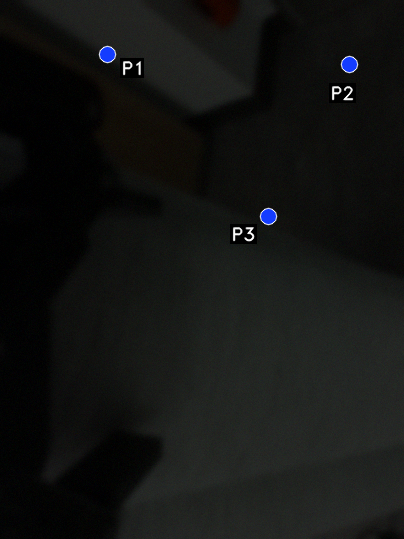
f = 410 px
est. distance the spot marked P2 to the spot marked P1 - 4 ft
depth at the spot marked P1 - 6 ft
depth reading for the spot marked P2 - 6 ft
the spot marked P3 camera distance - 6 ft
